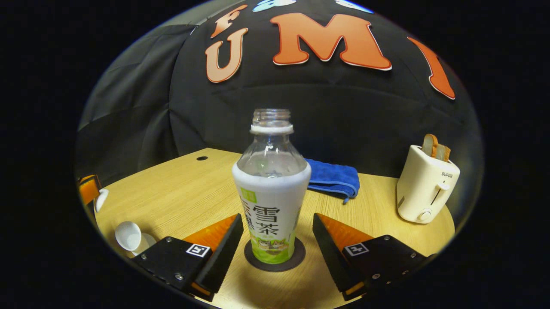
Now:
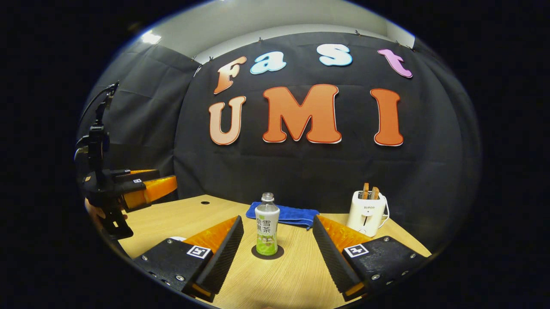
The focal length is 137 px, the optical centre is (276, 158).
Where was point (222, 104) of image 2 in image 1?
[220, 42]
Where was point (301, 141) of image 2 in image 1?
[333, 62]
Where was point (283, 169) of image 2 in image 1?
[307, 102]
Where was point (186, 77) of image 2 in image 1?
[180, 37]
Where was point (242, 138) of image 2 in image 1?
[245, 67]
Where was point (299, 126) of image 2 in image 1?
[326, 45]
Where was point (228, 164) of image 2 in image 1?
[229, 104]
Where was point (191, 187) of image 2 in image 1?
[191, 141]
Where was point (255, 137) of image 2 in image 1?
[263, 63]
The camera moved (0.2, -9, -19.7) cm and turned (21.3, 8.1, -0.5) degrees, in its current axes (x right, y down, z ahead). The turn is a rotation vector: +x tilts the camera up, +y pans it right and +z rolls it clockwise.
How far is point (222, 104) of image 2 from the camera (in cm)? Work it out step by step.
Same point in image 1: (220, 42)
Lens distortion: too large to triangulate
Depth by eye ≈ 72.2 cm
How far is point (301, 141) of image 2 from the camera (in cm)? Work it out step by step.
Same point in image 1: (333, 62)
Lens distortion: too large to triangulate
Depth by eye ≈ 54.4 cm
